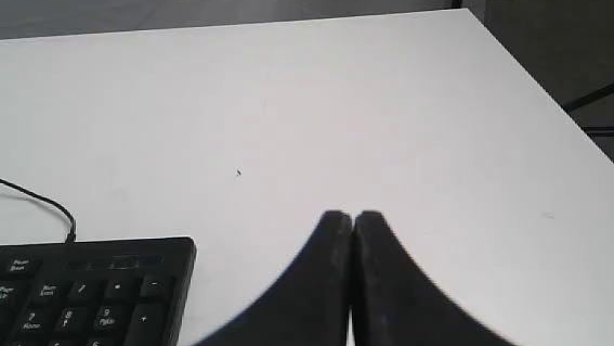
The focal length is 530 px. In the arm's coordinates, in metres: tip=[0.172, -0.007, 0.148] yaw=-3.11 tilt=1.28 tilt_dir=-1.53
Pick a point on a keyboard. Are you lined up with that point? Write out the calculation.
Keyboard: pixel (92, 309)
Spot straight below the gripper: below the picture
Offset right in the picture ≈ -0.135 m
Offset up in the picture ≈ 0.096 m
Picture right, in the arm's axes = (cos(yaw), sin(yaw)) = (cos(-3.11), sin(-3.11)) = (-1.000, -0.032)
Picture up, in the arm's axes = (-sin(yaw), cos(yaw)) = (0.032, -1.000)
Move = offset right × picture right + offset up × picture up = -0.135 × (-1.000, -0.032) + 0.096 × (0.032, -1.000) = (0.138, -0.092) m
Target = tip + move = (0.172, -0.007) + (0.138, -0.092) = (0.310, -0.099) m
Length of the move = √(0.138² + (-0.092)²) = 0.166 m
Lined up (within 0.02 m)? 0.166 ≥ 0.02, so no
